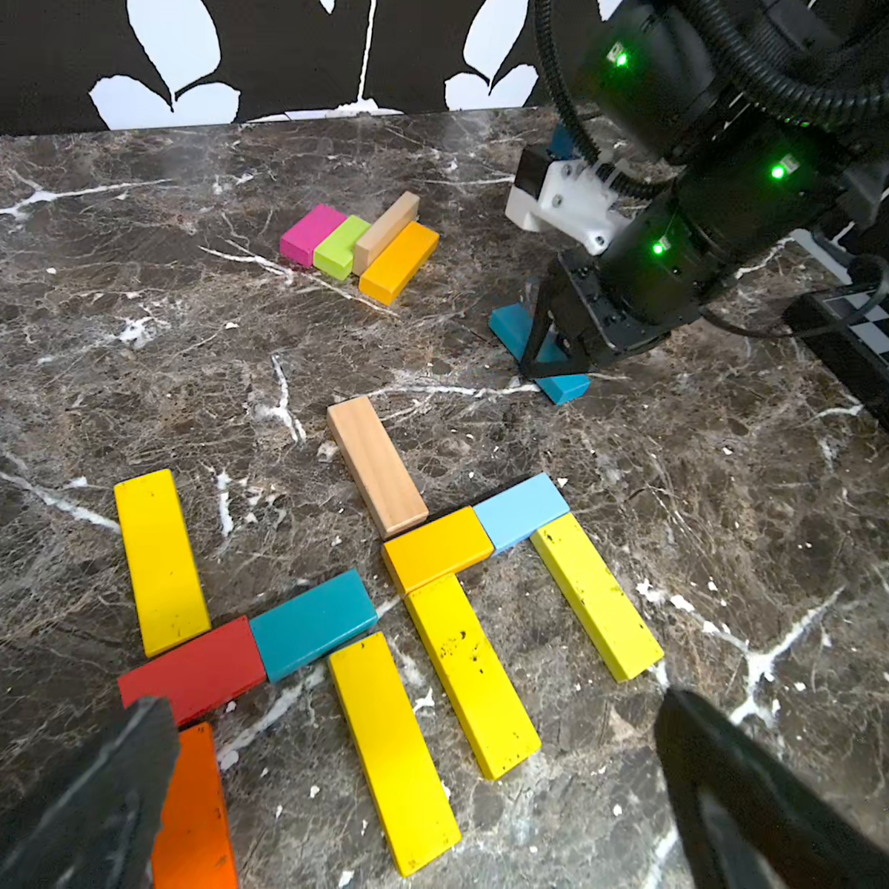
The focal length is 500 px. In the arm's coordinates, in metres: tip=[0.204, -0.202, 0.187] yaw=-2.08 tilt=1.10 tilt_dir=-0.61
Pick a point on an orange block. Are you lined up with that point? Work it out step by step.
Orange block: at (195, 823)
Where the gripper would land if lowered vertically: (339, 775)
Error right in the picture ≈ -0.059 m
Error up in the picture ≈ -0.017 m
Picture right, in the arm's axes = (cos(yaw), sin(yaw)) = (cos(-2.08), sin(-2.08)) = (-0.487, -0.873)
Picture up, in the arm's axes = (-sin(yaw), cos(yaw)) = (0.873, -0.487)
Move = error right × picture right + error up × picture up = -0.059 × (-0.487, -0.873) + (-0.017) × (0.873, -0.487) = (0.014, 0.060) m
New position = tip + move = (0.204, -0.202) + (0.014, 0.060) = (0.218, -0.142) m
Distance to move = √(0.014² + 0.060²) = 0.062 m
Lined up (within 0.02 m)? 0.062 ≥ 0.02, so no
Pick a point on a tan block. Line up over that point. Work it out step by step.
Tan block: at (375, 465)
Where the gripper would land if lowered vertically: (339, 775)
Error right in the picture ≈ 0.009 m
Error up in the picture ≈ 0.150 m
Picture right, in the arm's axes = (cos(yaw), sin(yaw)) = (cos(-2.08), sin(-2.08)) = (-0.487, -0.873)
Picture up, in the arm's axes = (-sin(yaw), cos(yaw)) = (0.873, -0.487)
Move = error right × picture right + error up × picture up = 0.009 × (-0.487, -0.873) + 0.150 × (0.873, -0.487) = (0.127, -0.081) m
New position = tip + move = (0.204, -0.202) + (0.127, -0.081) = (0.331, -0.283) m
Distance to move = √(0.127² + (-0.081)²) = 0.151 m
Lined up before moving (within 0.02 m)? 0.151 ≥ 0.02, so no
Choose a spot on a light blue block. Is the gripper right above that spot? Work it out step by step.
Light blue block: at (521, 510)
Where the gripper would land if lowered vertically: (339, 775)
Error right in the picture ≈ 0.102 m
Error up in the picture ≈ 0.130 m
Picture right, in the arm's axes = (cos(yaw), sin(yaw)) = (cos(-2.08), sin(-2.08)) = (-0.487, -0.873)
Picture up, in the arm's axes = (-sin(yaw), cos(yaw)) = (0.873, -0.487)
Move = error right × picture right + error up × picture up = 0.102 × (-0.487, -0.873) + 0.130 × (0.873, -0.487) = (0.064, -0.152) m
New position = tip + move = (0.204, -0.202) + (0.064, -0.152) = (0.268, -0.354) m
Distance to move = √(0.064² + (-0.152)²) = 0.165 m
Lined up (within 0.02 m)? 0.165 ≥ 0.02, so no
